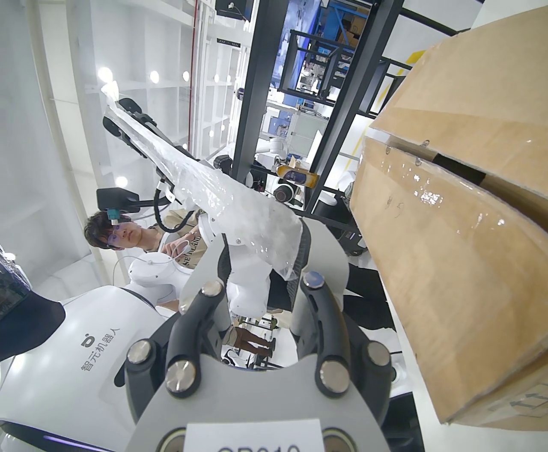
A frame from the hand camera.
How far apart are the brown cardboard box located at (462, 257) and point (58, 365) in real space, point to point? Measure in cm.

about 52.5 centimetres

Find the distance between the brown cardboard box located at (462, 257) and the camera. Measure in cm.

about 12.1 centimetres

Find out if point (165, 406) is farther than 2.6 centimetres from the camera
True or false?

true

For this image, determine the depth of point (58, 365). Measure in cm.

about 30.8 centimetres

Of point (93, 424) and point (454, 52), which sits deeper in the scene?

point (93, 424)

